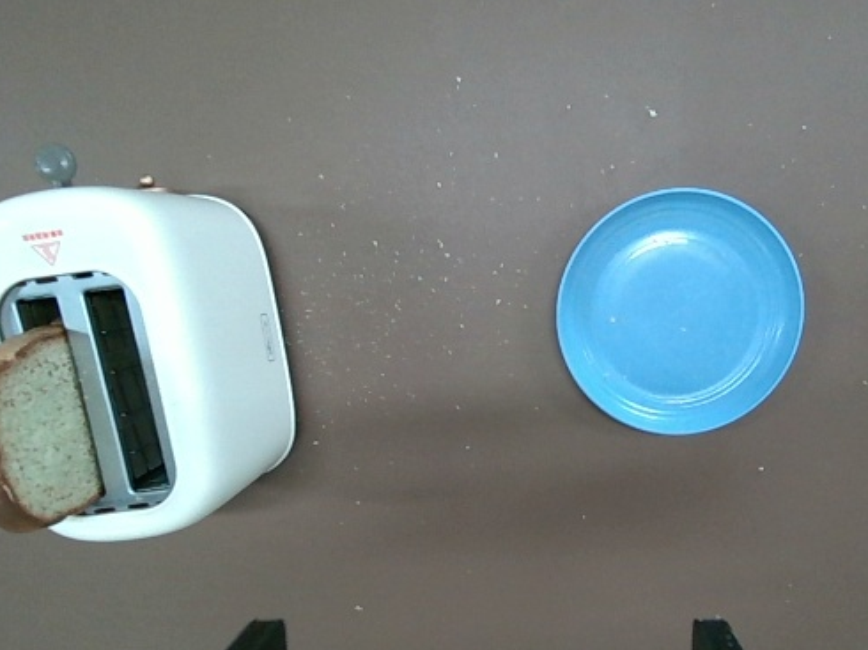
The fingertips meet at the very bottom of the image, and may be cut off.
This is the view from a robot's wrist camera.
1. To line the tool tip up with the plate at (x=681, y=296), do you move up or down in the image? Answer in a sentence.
The gripper, to aim squarely at the plate at (x=681, y=296), must move in the image up.
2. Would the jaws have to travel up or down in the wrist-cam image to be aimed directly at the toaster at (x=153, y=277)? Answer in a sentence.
To point right at the toaster at (x=153, y=277), the image-frame shift for the gripper is up.
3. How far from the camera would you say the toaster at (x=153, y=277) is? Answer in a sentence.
In camera coordinates, the toaster at (x=153, y=277) has a depth of 40.7 centimetres.
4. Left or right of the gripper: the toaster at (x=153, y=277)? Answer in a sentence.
Relative to the end effector, the toaster at (x=153, y=277) falls on the left.
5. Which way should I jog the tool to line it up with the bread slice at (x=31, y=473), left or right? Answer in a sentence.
Relative to the end effector, the bread slice at (x=31, y=473) falls on the left.
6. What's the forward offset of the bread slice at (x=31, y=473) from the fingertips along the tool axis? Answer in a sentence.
Looking down the gripper's axis, the fingertips are behind the bread slice at (x=31, y=473) by 20.8 centimetres.
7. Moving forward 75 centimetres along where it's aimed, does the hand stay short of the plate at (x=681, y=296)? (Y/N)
N
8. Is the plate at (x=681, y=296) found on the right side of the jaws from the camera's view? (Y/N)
Y
